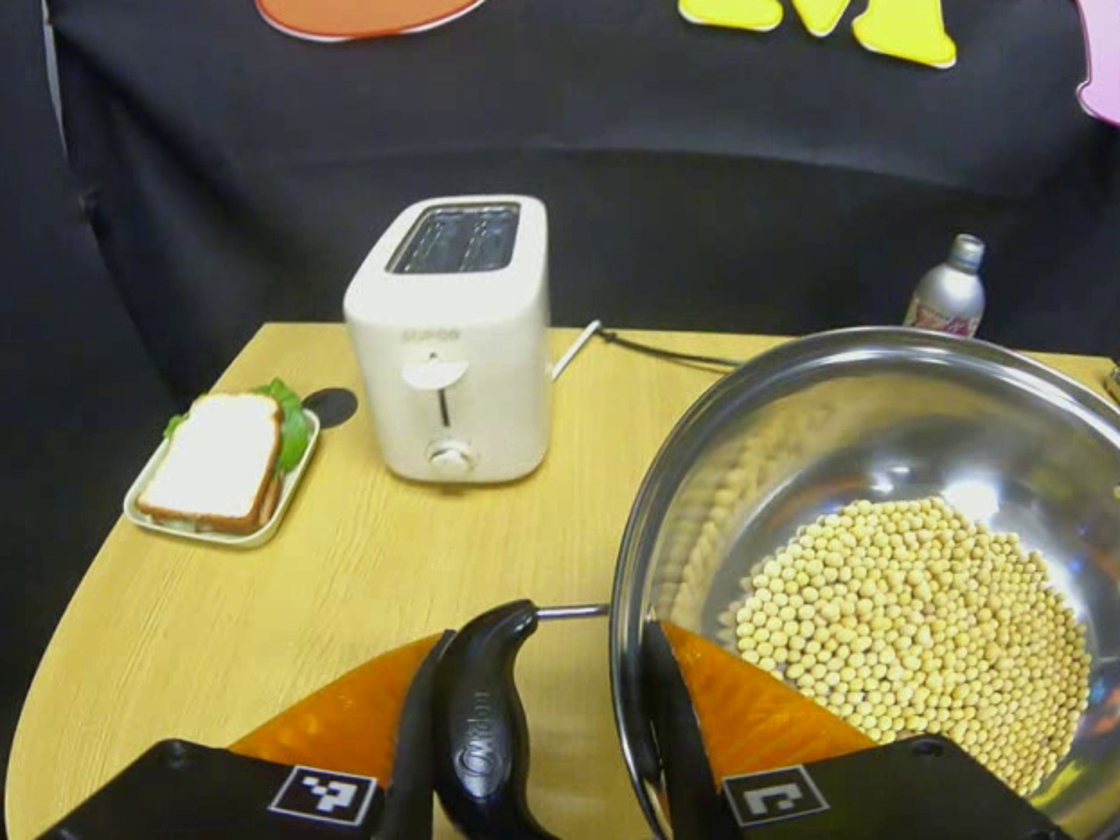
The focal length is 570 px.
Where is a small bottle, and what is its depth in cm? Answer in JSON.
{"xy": [951, 295], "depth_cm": 36.2}
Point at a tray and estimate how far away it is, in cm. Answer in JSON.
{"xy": [216, 538], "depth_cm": 31.3}
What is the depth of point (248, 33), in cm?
40.5
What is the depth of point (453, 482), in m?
0.39
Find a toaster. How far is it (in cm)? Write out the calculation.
Pixel: (448, 290)
Opposite edges: (353, 341), (546, 338)
Size in pixels = sqrt((546 - 353)^2 + (341 - 338)^2) = 193 px
Actual size: about 11.3 cm
Distance = focal length * actual size / size in pixels = 570 * 11.3 / 193 = 33.4 cm
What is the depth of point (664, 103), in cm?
50.8
